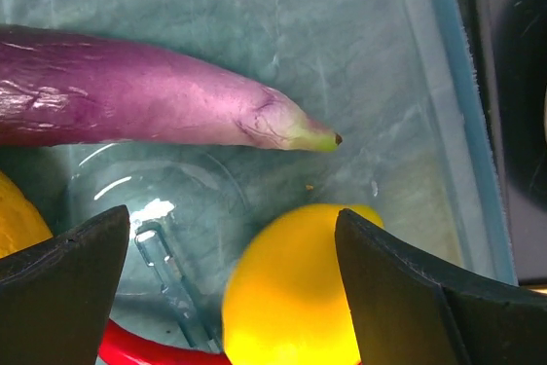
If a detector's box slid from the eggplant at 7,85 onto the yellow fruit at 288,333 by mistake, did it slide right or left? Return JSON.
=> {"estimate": "right"}
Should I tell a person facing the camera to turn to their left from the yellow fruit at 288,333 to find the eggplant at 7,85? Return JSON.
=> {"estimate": "no"}
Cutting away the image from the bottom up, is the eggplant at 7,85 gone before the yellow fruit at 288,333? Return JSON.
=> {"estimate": "no"}
